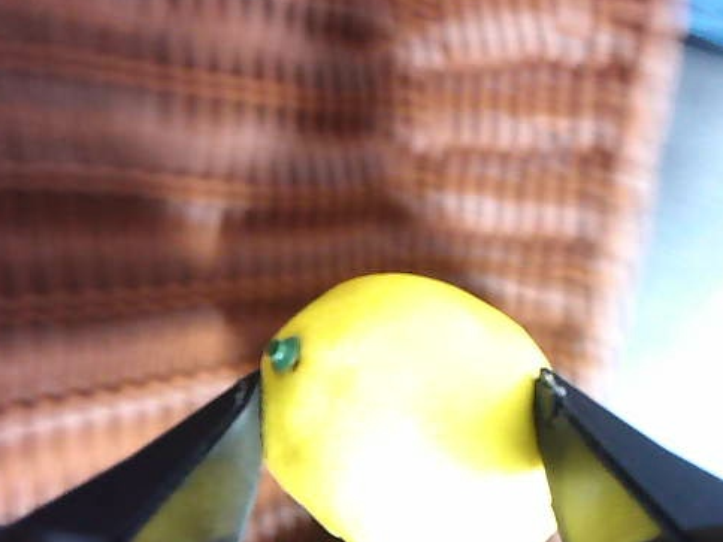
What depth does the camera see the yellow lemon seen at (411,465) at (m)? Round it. About 0.12 metres from the camera.
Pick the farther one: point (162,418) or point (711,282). It's point (711,282).
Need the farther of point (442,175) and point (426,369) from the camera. Point (442,175) is further.
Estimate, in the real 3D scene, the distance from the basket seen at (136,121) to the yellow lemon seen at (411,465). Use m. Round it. Best guess: 0.09 metres.
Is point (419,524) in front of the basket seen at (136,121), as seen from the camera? yes
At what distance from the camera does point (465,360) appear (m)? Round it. 0.12 metres or so.
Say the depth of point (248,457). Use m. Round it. The camera is 0.13 metres from point (248,457).
